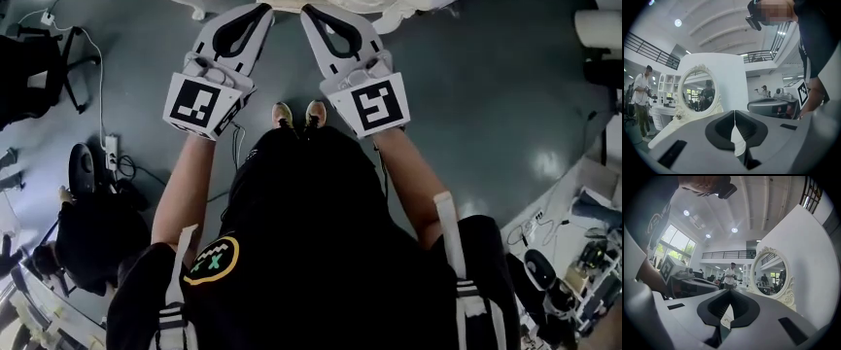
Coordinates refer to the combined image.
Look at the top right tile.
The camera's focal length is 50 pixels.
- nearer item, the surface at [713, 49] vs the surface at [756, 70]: surface at [756, 70]
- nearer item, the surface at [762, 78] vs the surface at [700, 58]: surface at [700, 58]
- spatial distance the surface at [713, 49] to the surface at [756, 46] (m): 4.10
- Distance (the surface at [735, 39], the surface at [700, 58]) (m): 3.94
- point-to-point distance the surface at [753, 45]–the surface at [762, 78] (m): 3.34
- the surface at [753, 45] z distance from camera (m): 3.88
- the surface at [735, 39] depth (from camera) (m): 3.55
